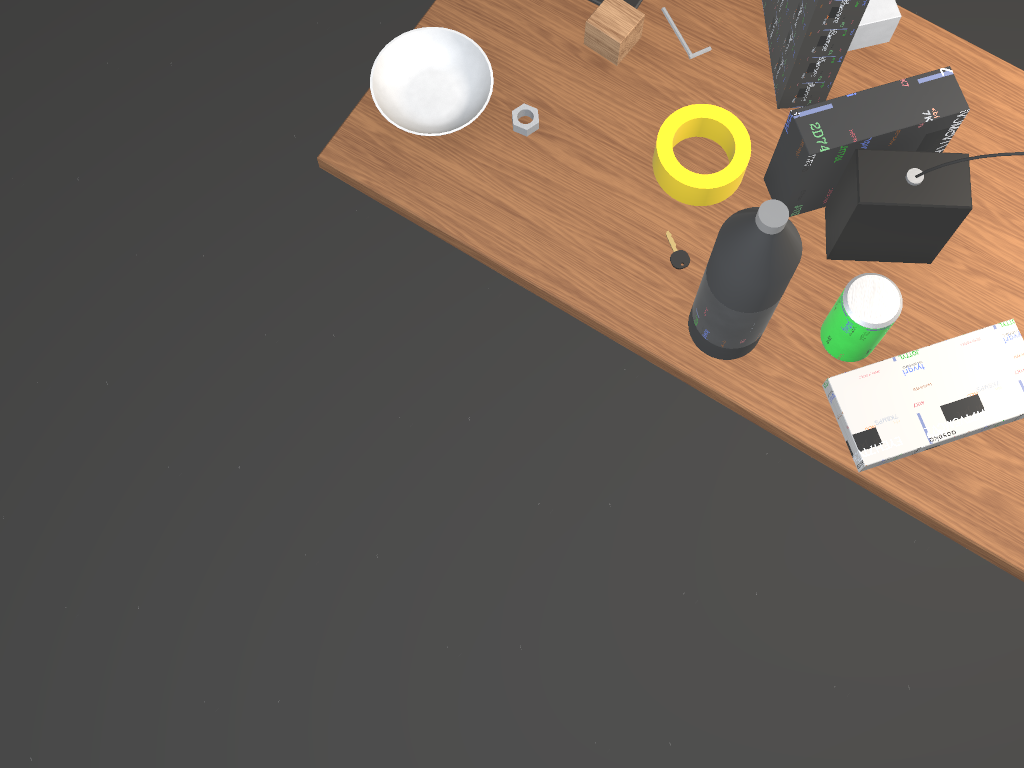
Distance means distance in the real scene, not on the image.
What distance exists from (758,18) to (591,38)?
22.2cm

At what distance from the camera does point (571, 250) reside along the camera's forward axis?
5.424 feet

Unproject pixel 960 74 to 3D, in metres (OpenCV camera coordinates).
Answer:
(0.567, -0.391, 1.729)

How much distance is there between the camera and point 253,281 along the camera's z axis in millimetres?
2337

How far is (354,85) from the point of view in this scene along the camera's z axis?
2.454 metres

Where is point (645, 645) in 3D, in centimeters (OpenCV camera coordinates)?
(21.0, 41.1, 215.0)

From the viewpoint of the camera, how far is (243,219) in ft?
7.782

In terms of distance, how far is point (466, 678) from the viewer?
2133 millimetres

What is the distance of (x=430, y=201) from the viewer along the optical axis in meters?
1.673

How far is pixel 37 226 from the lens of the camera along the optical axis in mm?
2367

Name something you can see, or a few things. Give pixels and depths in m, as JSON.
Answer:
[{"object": "box", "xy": [930, 395], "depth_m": 1.568}, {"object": "bottle", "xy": [744, 280], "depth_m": 1.389}]

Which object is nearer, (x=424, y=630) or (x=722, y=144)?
(x=722, y=144)

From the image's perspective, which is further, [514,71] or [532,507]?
[532,507]

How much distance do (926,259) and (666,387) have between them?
70.5 centimetres

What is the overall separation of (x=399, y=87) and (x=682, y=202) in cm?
38.3

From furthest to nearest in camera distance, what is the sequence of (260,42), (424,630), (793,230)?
1. (260,42)
2. (424,630)
3. (793,230)

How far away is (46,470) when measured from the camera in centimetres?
223.3

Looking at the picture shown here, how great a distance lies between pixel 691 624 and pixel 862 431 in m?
0.697
